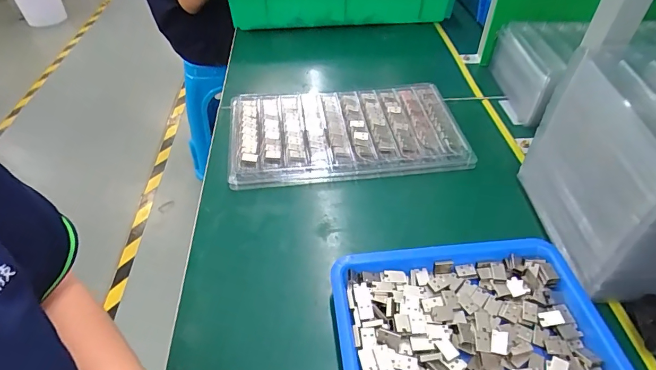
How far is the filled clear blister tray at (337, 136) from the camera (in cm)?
53.3
